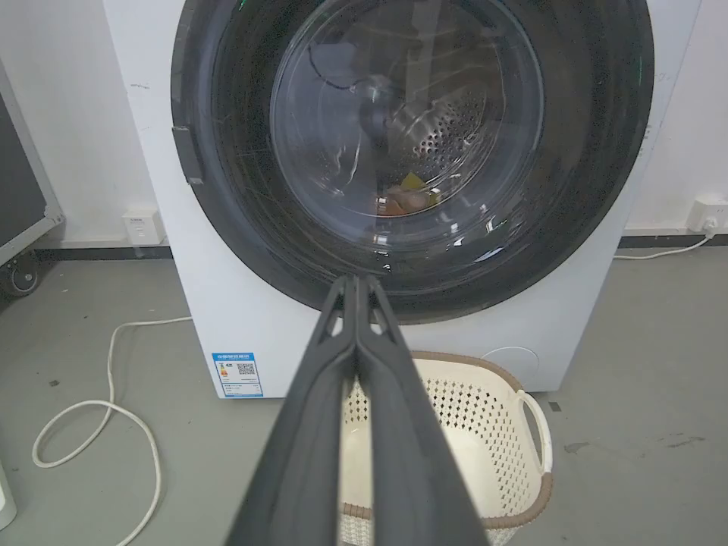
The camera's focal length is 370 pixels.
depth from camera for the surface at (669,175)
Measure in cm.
102.9 centimetres
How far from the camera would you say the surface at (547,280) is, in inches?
21.2 inches
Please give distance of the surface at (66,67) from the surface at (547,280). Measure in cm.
117.7 centimetres
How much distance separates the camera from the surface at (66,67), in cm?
86.7 centimetres
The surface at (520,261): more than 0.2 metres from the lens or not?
yes
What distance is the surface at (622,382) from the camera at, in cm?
73.0 centimetres
